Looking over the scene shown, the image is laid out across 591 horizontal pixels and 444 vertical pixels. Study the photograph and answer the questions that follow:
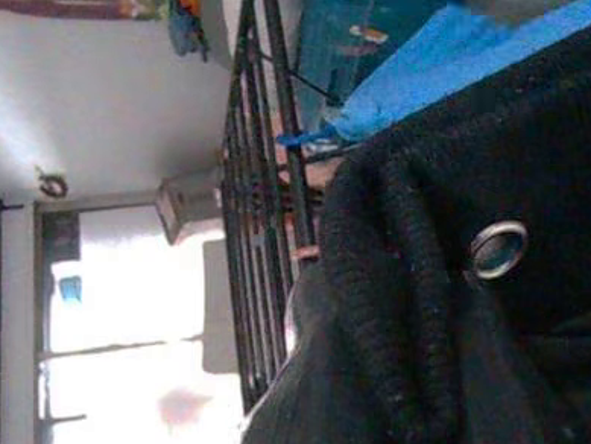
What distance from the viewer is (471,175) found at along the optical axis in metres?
0.083

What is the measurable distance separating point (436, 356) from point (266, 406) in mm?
19

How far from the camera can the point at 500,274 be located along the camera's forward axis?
89 millimetres

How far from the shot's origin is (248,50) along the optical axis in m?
0.912

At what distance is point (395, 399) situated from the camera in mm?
61

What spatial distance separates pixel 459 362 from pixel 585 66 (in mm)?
45

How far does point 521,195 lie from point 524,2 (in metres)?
0.976

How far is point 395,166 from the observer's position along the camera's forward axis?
0.265ft

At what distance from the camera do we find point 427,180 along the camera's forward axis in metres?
0.082

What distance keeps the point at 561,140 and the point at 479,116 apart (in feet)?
0.042

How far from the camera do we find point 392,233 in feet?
0.254

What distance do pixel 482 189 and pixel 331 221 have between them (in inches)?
0.89

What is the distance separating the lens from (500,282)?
0.294 feet

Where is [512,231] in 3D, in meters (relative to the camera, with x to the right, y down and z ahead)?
(0.032, 0.001, 0.088)

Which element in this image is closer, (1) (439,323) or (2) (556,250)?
(1) (439,323)

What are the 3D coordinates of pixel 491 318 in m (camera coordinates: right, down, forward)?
(0.023, 0.011, 0.069)

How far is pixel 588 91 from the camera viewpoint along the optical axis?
0.080m

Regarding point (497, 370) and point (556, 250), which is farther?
point (556, 250)

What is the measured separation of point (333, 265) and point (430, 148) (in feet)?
0.071

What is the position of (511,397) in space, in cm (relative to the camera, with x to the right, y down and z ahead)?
(2.2, 1.8, 6.0)
